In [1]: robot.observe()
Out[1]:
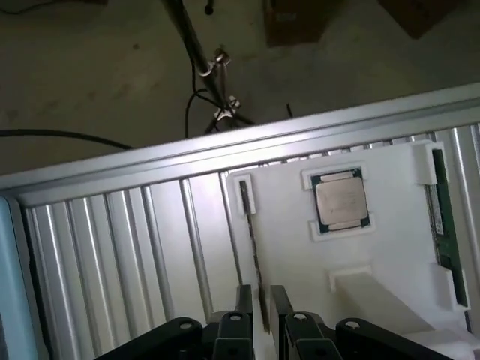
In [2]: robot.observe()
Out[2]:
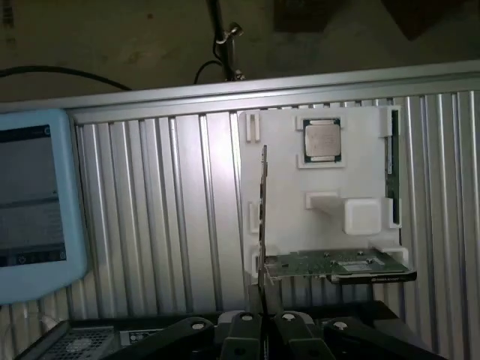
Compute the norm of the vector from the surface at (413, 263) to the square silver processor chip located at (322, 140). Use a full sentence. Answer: Between the surface at (413, 263) and the square silver processor chip located at (322, 140), the distance is 20.1 centimeters.
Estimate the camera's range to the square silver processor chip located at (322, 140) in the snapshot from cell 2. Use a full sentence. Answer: The square silver processor chip located at (322, 140) in the snapshot from cell 2 lies at roughly 35.1 centimeters from the camera.
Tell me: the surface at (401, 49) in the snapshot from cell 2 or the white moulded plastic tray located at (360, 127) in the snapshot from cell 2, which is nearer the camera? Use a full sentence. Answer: Of the surface at (401, 49) in the snapshot from cell 2 and the white moulded plastic tray located at (360, 127) in the snapshot from cell 2, the camera is closer to the white moulded plastic tray located at (360, 127) in the snapshot from cell 2.
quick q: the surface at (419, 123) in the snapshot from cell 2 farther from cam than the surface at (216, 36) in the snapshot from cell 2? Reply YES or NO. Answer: NO
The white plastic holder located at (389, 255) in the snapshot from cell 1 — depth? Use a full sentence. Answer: The white plastic holder located at (389, 255) in the snapshot from cell 1 appears at a camera distance of 26.9 centimeters.
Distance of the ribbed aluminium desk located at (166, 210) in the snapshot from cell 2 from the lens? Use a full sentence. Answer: Along the camera's viewing axis, the ribbed aluminium desk located at (166, 210) in the snapshot from cell 2 is 38.4 centimeters out.
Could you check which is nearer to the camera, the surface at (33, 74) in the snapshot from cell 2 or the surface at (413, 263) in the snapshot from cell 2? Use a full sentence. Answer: Of the surface at (33, 74) in the snapshot from cell 2 and the surface at (413, 263) in the snapshot from cell 2, the one in front from the camera's view is the surface at (413, 263) in the snapshot from cell 2.
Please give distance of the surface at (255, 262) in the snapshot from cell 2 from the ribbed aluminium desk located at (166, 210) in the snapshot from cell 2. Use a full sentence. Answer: A string stretched from the surface at (255, 262) in the snapshot from cell 2 to the ribbed aluminium desk located at (166, 210) in the snapshot from cell 2 would measure 13.3 centimeters.
